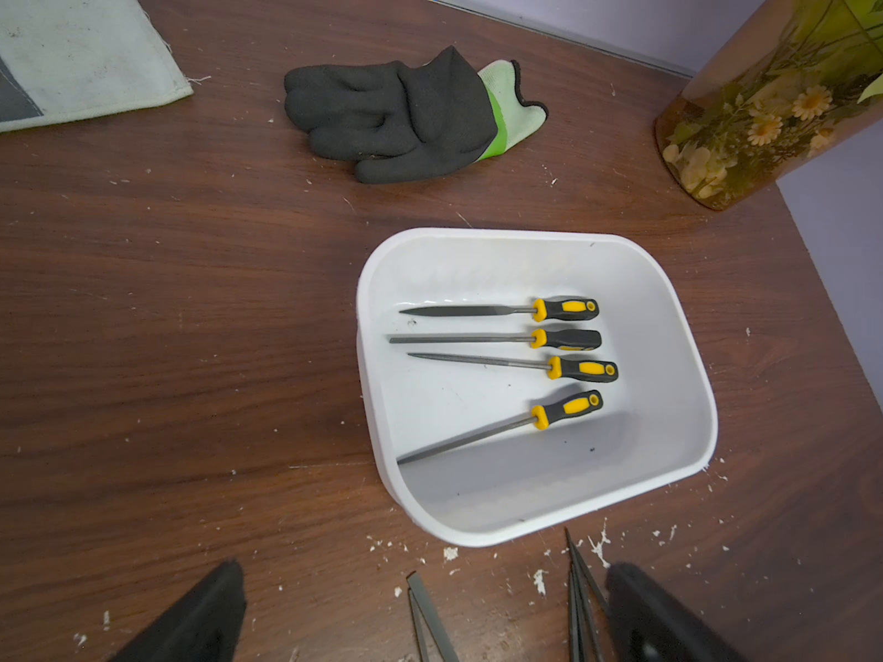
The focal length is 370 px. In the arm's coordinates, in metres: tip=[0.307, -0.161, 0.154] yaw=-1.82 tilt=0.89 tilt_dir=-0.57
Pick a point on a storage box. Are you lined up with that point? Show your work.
Storage box: at (367, 286)
Where the gripper would land if it went straight down: (332, 537)
Error right in the picture ≈ -0.002 m
Error up in the picture ≈ 0.115 m
Picture right, in the arm's axes = (cos(yaw), sin(yaw)) = (cos(-1.82), sin(-1.82)) = (-0.247, -0.969)
Picture up, in the arm's axes = (-sin(yaw), cos(yaw)) = (0.969, -0.247)
Move = error right × picture right + error up × picture up = -0.002 × (-0.247, -0.969) + 0.115 × (0.969, -0.247) = (0.112, -0.026) m
New position = tip + move = (0.307, -0.161) + (0.112, -0.026) = (0.419, -0.187) m
Length of the move = √(0.112² + (-0.026)²) = 0.115 m
Lined up (within 0.02 m)? 0.115 ≥ 0.02, so no
